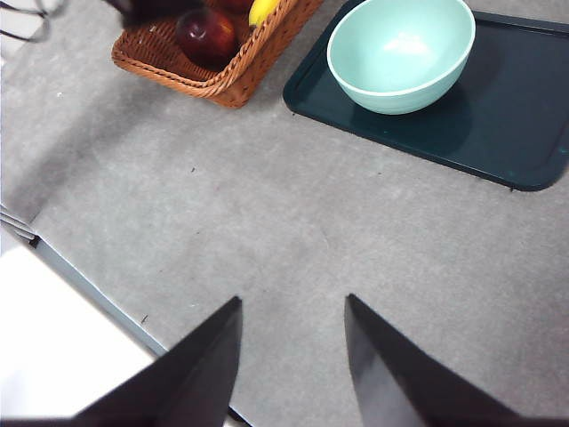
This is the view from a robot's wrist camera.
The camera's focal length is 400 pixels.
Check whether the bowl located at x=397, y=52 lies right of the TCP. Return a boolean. true
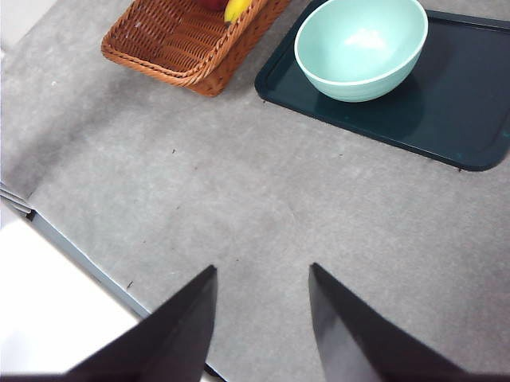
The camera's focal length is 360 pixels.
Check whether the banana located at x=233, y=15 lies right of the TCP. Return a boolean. false
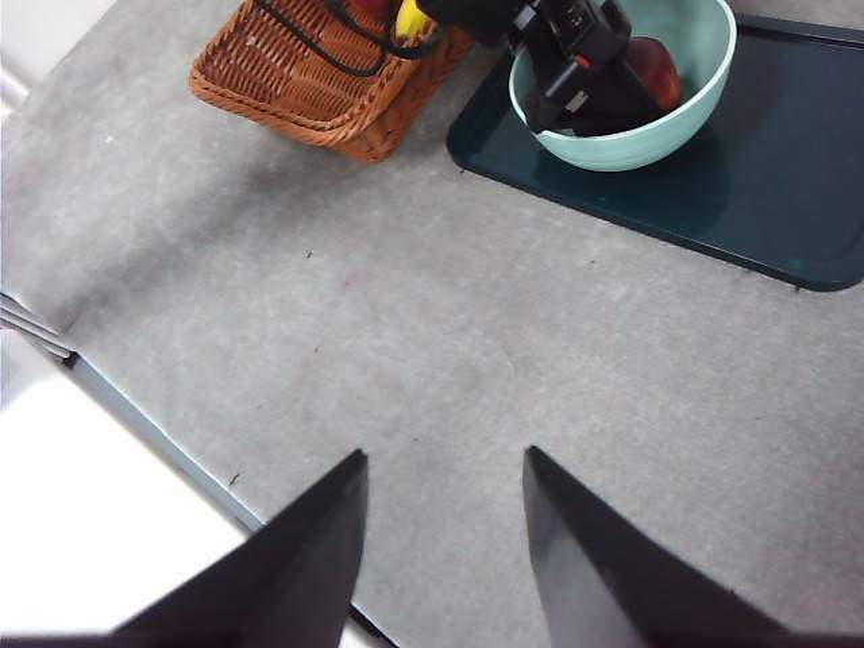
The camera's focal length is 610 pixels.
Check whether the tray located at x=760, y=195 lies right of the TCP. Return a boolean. true
